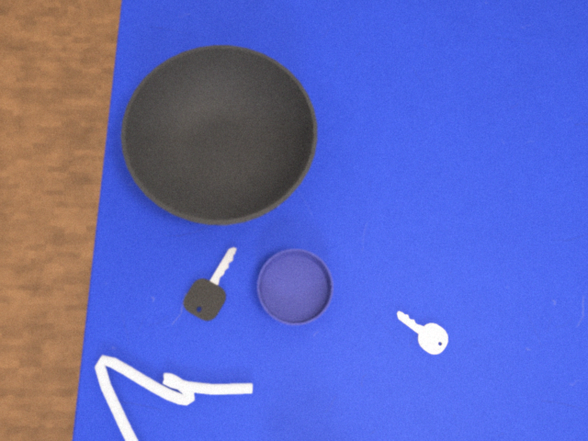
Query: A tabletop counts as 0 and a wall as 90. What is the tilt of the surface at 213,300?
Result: About 0 deg.
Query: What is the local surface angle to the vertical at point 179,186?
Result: About 53 deg.
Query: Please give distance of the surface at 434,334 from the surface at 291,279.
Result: About 116 mm.
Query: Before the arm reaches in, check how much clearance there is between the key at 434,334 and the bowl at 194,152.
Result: About 122 mm.
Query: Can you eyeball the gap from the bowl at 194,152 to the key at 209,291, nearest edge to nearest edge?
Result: About 25 mm.
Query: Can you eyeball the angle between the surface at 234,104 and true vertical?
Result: About 56 deg.
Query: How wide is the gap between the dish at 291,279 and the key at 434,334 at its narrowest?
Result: About 53 mm.
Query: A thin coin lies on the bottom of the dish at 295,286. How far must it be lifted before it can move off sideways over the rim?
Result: About 11 mm.
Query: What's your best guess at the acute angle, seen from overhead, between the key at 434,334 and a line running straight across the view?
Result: About 37 deg.
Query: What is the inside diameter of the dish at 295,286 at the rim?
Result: About 54 mm.
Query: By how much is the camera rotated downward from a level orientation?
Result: About 75 deg.
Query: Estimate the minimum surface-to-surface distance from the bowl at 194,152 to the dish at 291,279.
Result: About 32 mm.
